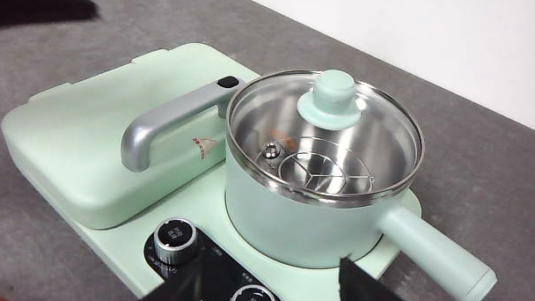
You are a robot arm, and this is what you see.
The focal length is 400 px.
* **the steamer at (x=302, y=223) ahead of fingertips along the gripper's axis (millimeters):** 149
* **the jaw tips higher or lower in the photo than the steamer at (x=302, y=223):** lower
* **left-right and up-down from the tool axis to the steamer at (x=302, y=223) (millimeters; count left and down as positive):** (-23, 62)
